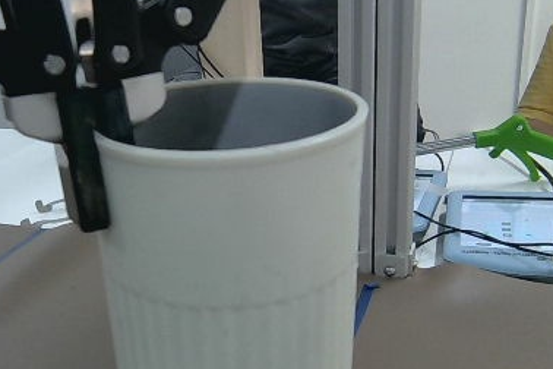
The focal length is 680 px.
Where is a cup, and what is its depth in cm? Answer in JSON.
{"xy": [230, 242], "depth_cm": 16.2}
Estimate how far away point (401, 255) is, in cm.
60.7
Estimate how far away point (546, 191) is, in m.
1.000
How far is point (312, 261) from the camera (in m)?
0.171
